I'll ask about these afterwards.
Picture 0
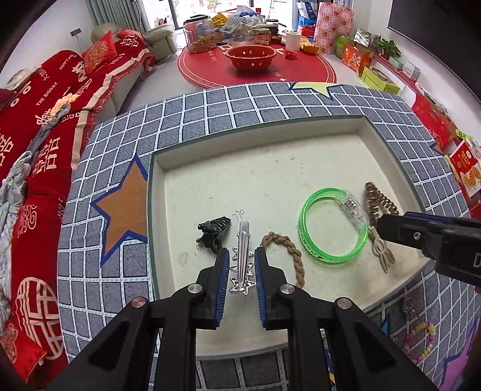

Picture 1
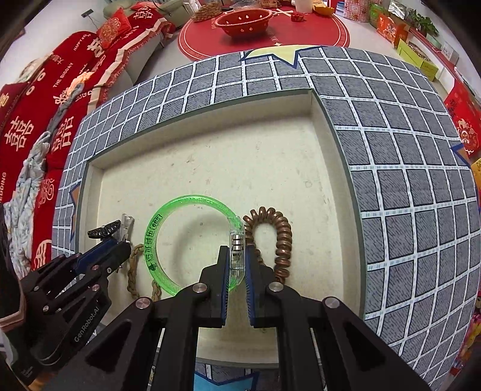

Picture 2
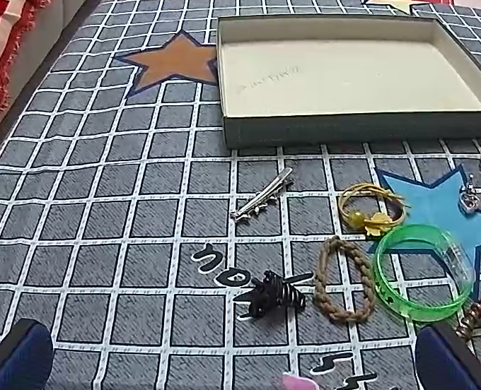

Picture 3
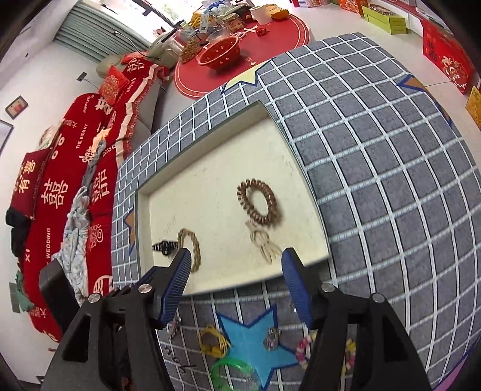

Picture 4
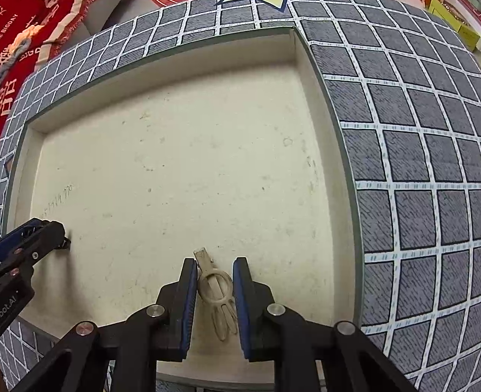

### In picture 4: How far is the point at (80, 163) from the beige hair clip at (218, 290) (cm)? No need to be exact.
16

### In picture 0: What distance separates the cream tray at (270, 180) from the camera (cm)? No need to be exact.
20

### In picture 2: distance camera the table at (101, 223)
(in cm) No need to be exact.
32

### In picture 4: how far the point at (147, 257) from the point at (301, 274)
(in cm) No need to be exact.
10

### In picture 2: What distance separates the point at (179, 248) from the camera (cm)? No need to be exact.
31

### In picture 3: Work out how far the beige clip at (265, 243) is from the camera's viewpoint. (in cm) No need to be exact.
20

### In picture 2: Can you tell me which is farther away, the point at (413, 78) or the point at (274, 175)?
point at (413, 78)

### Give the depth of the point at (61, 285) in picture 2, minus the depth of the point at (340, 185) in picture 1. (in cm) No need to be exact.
17

